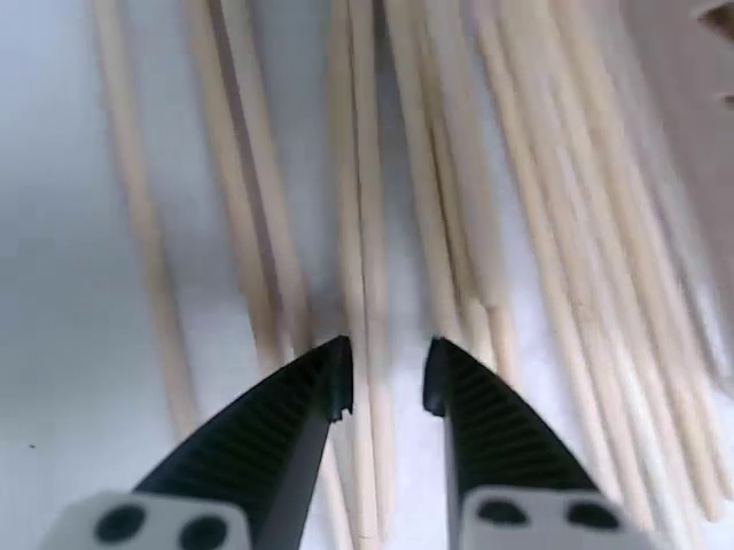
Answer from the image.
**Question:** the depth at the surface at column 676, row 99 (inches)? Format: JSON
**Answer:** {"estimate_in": 4.8}

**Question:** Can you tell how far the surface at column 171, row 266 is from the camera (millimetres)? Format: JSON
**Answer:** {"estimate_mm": 126}

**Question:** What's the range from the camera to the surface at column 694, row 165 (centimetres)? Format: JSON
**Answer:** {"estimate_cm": 12.6}

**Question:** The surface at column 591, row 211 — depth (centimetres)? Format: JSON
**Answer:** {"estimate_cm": 12.8}

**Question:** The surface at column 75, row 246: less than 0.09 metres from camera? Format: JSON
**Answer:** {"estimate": false}

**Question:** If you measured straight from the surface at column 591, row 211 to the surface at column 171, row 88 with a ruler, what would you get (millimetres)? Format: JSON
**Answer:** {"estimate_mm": 104}

